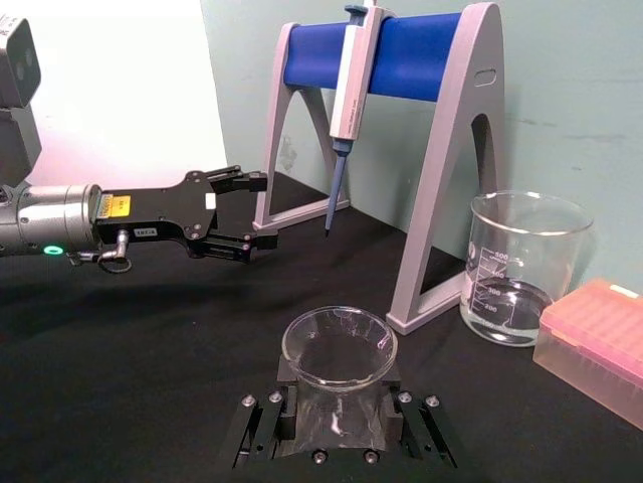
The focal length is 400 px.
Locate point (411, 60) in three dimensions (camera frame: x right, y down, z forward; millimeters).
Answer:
(81, -158, 345)

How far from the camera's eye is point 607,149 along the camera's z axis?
0.327 meters

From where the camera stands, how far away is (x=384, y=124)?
0.541 metres

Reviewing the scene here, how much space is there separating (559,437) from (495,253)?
138 millimetres

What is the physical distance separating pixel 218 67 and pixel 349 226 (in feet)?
1.955

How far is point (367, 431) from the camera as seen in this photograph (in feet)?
0.461

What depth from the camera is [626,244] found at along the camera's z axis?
1.100 feet

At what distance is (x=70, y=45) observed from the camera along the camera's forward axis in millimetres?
820

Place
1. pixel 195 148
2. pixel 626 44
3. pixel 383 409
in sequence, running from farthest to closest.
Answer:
1. pixel 195 148
2. pixel 626 44
3. pixel 383 409

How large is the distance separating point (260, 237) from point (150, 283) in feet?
0.691

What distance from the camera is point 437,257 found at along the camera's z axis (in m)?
0.497

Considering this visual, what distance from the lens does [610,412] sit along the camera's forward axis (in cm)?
28.9

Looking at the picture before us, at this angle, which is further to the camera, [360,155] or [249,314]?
[360,155]

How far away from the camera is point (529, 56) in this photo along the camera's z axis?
0.356 meters

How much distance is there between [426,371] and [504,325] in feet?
0.269

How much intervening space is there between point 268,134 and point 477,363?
1.246 ft

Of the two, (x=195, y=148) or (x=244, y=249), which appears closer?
(x=244, y=249)

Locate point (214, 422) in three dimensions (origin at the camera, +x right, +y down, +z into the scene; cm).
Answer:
(-7.8, 13.5, 29.4)

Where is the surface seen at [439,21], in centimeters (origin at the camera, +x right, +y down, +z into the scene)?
(9.8, -17.9, 32.0)

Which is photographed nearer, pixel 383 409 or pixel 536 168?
pixel 383 409

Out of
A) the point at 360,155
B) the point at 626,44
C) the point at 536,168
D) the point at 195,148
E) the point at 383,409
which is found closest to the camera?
the point at 383,409

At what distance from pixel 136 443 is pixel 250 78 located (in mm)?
727

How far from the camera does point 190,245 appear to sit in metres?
0.324
